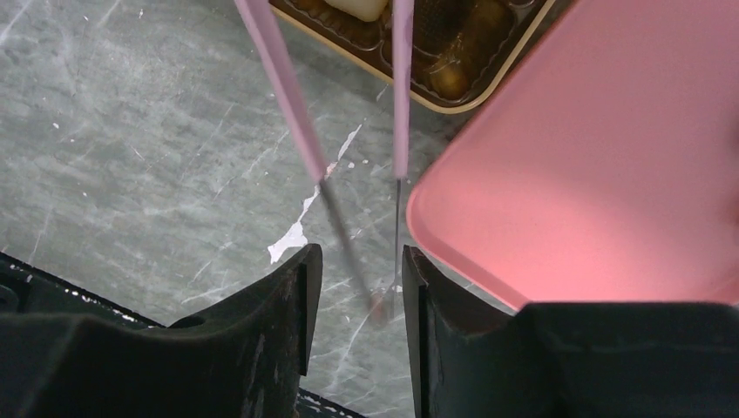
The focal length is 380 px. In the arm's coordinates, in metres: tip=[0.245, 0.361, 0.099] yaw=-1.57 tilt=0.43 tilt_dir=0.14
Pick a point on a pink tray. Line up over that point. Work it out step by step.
Pink tray: pixel (573, 205)
Where the gripper would land: (376, 175)
Offset right in the picture ≈ 0.121 m
Offset up in the picture ≈ -0.018 m
Picture right, in the arm's axes = (cos(yaw), sin(yaw)) = (cos(-1.57), sin(-1.57)) = (0.001, -1.000)
Picture up, in the arm's axes = (-sin(yaw), cos(yaw)) = (1.000, 0.001)
Move = offset right × picture right + offset up × picture up = 0.121 × (0.001, -1.000) + (-0.018) × (1.000, 0.001) = (-0.018, -0.121) m
Goal = tip + move = (0.245, 0.361) + (-0.018, -0.121) = (0.227, 0.240) m
Length of the move = √((-0.018)² + (-0.121)²) = 0.122 m
Already lined up (within 0.02 m)? 0.122 ≥ 0.02, so no
